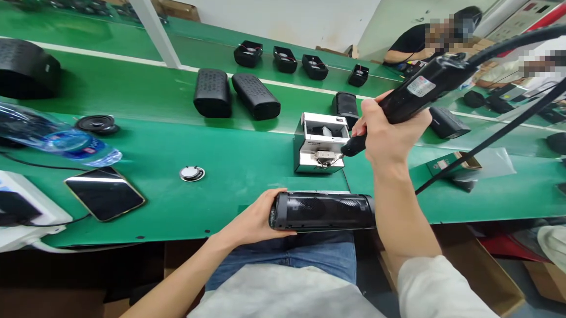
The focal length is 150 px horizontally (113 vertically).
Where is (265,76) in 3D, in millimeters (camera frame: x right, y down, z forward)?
(-96, -647, 926)

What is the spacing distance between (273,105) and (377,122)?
1.403ft

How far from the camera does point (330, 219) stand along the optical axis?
0.31m

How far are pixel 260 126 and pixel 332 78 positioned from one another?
686mm

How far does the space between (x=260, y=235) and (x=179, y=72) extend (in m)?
0.88

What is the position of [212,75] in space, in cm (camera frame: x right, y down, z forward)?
(-23.0, -37.0, 55.1)

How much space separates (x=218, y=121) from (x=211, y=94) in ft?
0.37

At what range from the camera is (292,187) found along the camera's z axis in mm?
436

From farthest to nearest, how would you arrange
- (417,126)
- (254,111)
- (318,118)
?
1. (254,111)
2. (318,118)
3. (417,126)

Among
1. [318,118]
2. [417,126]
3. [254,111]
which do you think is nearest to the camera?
[417,126]

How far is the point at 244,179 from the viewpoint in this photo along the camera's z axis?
434 millimetres

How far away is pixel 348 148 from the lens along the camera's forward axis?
0.26m

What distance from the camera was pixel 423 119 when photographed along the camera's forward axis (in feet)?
0.52

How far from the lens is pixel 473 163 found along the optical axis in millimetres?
421

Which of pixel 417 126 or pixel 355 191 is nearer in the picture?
pixel 417 126

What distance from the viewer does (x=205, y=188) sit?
414 millimetres

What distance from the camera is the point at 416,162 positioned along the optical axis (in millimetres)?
551

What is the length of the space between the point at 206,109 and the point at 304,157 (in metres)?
0.37

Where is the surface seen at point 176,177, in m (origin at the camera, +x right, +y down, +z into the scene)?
(-0.259, 0.061, 0.431)

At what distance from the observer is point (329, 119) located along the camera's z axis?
0.41m

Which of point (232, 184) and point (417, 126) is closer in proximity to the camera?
point (417, 126)

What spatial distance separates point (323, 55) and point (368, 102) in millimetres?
1286
